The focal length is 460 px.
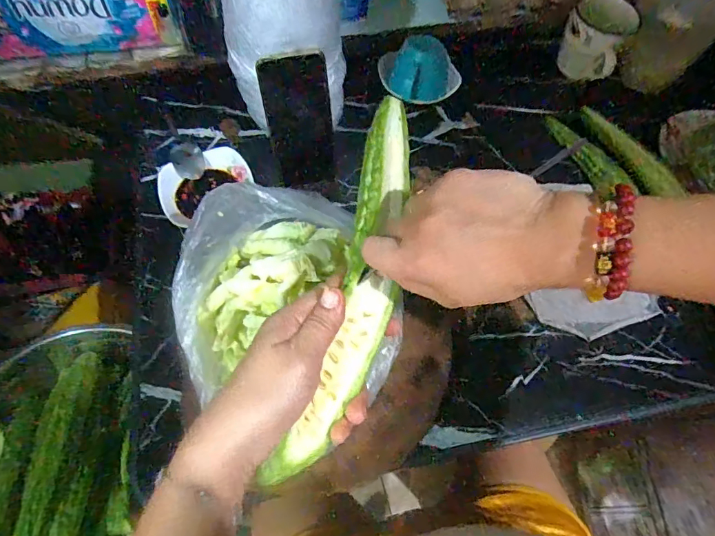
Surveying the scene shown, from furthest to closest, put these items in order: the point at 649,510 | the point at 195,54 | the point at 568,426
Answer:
the point at 649,510, the point at 195,54, the point at 568,426

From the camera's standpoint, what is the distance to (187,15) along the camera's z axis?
570 millimetres

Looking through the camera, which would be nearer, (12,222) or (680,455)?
(680,455)

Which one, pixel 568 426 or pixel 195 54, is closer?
pixel 568 426

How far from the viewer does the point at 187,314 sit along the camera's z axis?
1.229ft

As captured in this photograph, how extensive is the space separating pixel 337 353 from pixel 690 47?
2.082 feet

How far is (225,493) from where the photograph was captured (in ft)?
0.83

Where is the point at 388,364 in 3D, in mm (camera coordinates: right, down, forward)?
(28, 86, 409)

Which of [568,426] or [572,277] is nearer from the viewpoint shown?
[572,277]

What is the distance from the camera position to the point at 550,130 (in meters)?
0.65

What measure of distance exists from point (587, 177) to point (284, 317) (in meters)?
0.48

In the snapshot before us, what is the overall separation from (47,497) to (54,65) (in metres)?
0.50

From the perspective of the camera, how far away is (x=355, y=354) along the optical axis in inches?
12.05

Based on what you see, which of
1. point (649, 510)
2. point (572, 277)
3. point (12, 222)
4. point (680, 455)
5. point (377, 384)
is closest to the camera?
point (572, 277)

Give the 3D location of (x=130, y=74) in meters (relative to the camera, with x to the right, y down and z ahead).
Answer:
(-0.299, -0.256, 0.603)

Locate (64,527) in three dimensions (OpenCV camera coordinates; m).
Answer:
(-0.272, 0.241, 0.425)

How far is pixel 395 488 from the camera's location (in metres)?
1.02

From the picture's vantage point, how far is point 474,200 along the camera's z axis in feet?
0.89

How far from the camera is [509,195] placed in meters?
0.27

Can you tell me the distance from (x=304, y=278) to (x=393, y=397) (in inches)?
5.46

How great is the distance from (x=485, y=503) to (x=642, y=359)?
23.6cm

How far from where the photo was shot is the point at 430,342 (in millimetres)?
439

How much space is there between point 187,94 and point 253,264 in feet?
1.20
